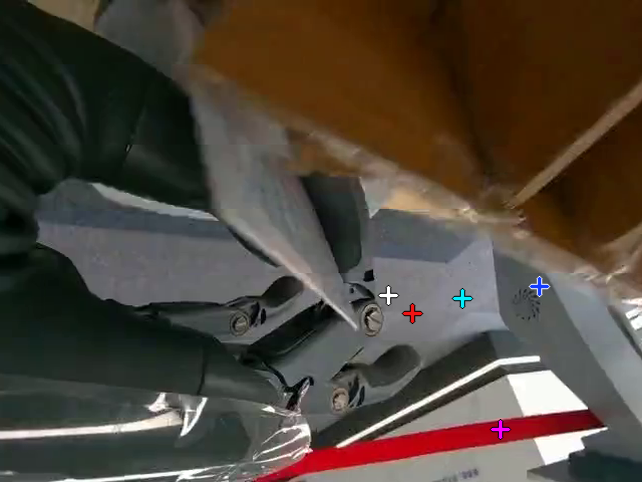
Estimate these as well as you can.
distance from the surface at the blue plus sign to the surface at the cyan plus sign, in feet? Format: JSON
{"result_ft": 4.3}
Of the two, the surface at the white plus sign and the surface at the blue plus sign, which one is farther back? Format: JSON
{"result": "surface at the white plus sign"}
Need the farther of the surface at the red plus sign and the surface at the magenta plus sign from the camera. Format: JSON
{"result": "surface at the red plus sign"}
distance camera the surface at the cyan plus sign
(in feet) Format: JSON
{"result_ft": 8.0}
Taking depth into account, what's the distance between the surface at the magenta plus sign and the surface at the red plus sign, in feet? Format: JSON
{"result_ft": 5.2}
